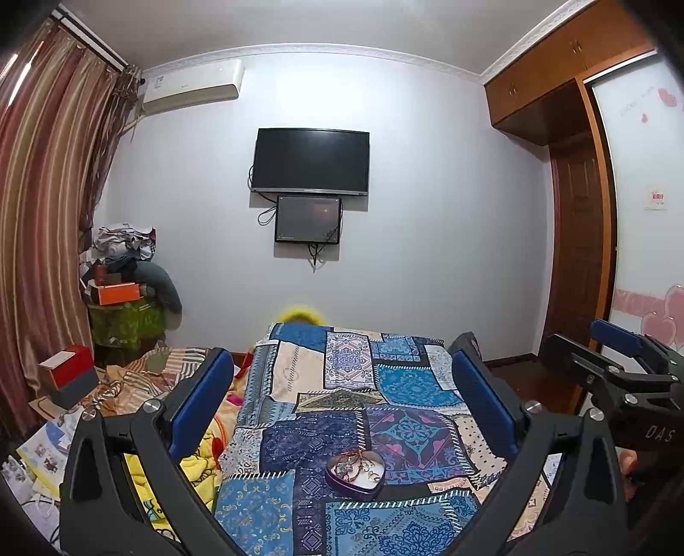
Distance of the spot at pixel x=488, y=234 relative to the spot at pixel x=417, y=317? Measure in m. approx. 0.83 m
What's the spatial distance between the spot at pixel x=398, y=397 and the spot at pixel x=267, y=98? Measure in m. approx. 1.92 m
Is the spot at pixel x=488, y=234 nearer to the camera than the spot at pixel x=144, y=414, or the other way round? the spot at pixel x=144, y=414
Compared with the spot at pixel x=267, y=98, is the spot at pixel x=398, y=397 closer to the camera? yes
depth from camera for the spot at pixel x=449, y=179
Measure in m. approx. 1.68 m
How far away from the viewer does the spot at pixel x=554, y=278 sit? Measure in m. approx. 1.73 m
